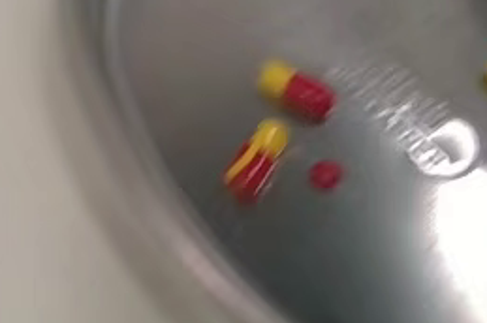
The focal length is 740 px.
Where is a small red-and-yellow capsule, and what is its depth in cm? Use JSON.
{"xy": [254, 162], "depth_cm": 16.8}
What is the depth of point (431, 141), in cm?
17.2
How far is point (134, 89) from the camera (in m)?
0.18
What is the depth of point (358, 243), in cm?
16.4
